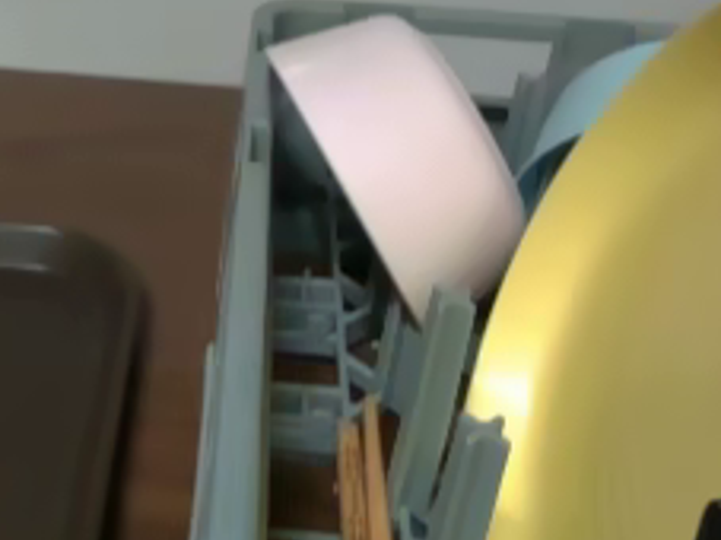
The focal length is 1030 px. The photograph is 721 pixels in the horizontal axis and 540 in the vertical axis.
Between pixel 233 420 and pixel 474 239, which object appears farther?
pixel 474 239

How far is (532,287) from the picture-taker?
1.034 feet

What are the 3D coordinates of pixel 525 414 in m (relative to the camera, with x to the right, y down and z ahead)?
(0.045, 0.041, 0.314)

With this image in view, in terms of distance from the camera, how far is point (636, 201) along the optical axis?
0.983ft

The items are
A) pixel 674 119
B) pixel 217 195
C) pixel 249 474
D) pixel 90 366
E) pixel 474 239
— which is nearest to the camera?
pixel 249 474

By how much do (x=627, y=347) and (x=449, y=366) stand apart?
47 millimetres

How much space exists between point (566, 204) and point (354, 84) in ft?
0.256

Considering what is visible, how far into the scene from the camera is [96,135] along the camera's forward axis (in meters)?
0.530

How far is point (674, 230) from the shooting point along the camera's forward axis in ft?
0.944

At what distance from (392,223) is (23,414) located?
14.3 centimetres

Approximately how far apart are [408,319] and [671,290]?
0.093 m

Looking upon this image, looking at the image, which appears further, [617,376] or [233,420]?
[617,376]

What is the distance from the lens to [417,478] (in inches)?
12.45

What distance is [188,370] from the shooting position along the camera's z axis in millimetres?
383

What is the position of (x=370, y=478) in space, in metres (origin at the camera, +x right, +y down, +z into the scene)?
(0.001, 0.064, 0.326)

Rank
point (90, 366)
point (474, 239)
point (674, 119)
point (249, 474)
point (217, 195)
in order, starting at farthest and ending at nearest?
point (217, 195) > point (90, 366) > point (474, 239) > point (674, 119) > point (249, 474)

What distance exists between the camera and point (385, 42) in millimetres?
359

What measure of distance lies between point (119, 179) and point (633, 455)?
11.63 inches

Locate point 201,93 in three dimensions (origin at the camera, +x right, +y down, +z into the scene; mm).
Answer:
(-93, -102, 591)

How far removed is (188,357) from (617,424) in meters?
0.164

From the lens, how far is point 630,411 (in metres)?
0.289

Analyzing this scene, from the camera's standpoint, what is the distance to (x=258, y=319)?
0.250 meters

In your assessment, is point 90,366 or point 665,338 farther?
point 90,366
